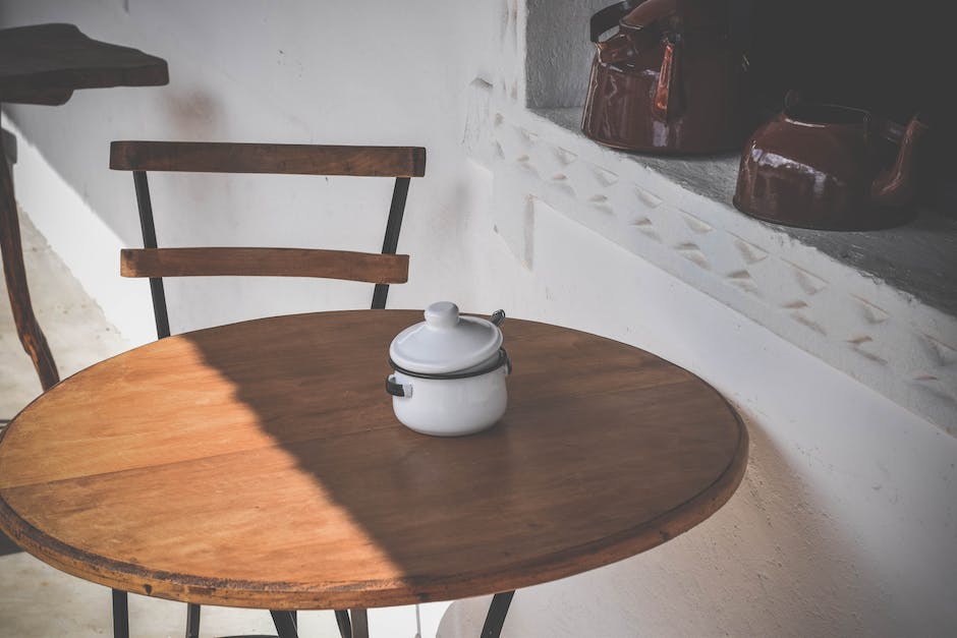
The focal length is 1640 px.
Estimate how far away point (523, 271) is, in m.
2.18
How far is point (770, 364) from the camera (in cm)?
166.3
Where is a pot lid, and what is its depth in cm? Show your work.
Location: (445, 341)
Endpoints: (389, 350), (501, 333)
Size in pixels = √((501 - 389)² + (350 - 333)²) = 113 px
Real size ≈ 11.0 cm
Depth = focal length · real size / size in pixels = 1640 · 11.0 / 113 = 159.6 cm
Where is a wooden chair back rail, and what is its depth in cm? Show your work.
Location: (269, 159)
Endpoints: (110, 156), (425, 162)
Size in pixels = √((425 - 110)² + (162 - 156)²) = 315 px
Real size ≈ 42.6 cm
Depth = focal length · real size / size in pixels = 1640 · 42.6 / 315 = 221.8 cm
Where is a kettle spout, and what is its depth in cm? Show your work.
Location: (900, 169)
Endpoints: (884, 205), (920, 116)
Size in pixels = √((920 - 884)² + (205 - 116)²) = 96 px
Real size ≈ 9.1 cm
Depth = focal length · real size / size in pixels = 1640 · 9.1 / 96 = 155.5 cm
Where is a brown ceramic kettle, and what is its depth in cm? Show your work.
Location: (830, 168)
Endpoints: (738, 172), (913, 164)
Size in pixels = √((913 - 738)² + (172 - 164)²) = 175 px
Real size ≈ 17.3 cm
Depth = focal length · real size / size in pixels = 1640 · 17.3 / 175 = 162.1 cm
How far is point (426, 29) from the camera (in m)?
2.33
